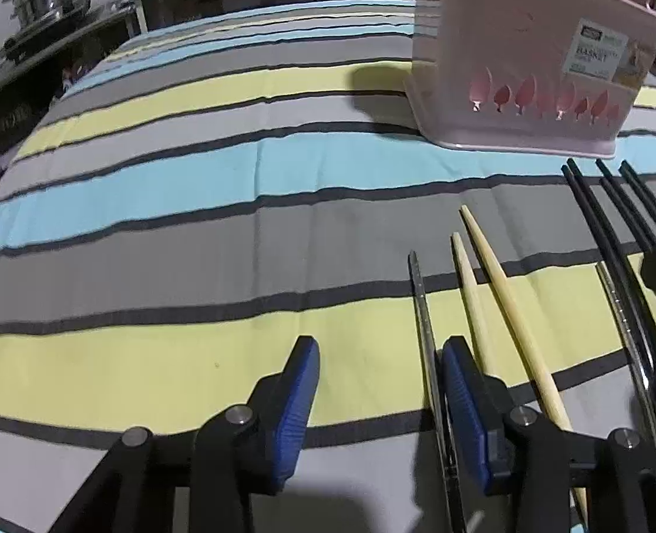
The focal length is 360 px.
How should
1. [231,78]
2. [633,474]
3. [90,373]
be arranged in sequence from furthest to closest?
[231,78] → [90,373] → [633,474]

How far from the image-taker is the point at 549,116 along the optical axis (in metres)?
0.167

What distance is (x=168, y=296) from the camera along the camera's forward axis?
0.141 metres

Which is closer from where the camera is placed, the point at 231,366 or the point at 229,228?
the point at 231,366

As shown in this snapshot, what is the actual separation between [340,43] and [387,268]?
0.240 m

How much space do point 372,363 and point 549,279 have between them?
0.084 meters

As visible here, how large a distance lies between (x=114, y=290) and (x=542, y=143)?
0.243 m

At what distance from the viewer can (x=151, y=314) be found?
13.7cm

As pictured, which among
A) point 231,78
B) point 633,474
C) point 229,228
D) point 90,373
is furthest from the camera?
point 231,78

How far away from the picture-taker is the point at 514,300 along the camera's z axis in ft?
0.415

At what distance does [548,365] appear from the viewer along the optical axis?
0.369 feet

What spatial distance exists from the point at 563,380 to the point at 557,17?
0.167 meters

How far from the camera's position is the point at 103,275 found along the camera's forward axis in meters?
0.149

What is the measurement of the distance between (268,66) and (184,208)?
6.17 inches

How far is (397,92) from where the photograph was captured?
0.224 metres

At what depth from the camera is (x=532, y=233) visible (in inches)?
5.77

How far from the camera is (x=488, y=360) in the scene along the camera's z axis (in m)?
0.115

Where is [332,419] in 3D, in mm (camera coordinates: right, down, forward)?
(0, 50, 110)

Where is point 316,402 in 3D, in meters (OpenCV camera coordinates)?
(-0.005, 0.045, 0.114)

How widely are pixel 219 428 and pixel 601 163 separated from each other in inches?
9.52

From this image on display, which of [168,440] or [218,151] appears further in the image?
[218,151]

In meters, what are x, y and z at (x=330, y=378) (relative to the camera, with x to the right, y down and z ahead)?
(0.000, 0.038, 0.119)

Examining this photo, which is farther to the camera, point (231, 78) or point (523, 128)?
point (231, 78)
